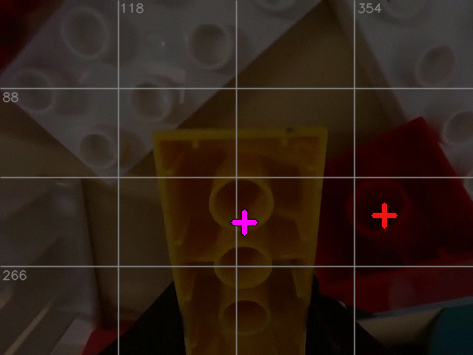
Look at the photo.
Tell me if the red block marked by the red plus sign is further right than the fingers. yes
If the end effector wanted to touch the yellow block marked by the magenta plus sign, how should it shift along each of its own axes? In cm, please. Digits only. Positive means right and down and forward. (+0.0, -3.6, -1.6)
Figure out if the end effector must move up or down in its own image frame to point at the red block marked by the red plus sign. up
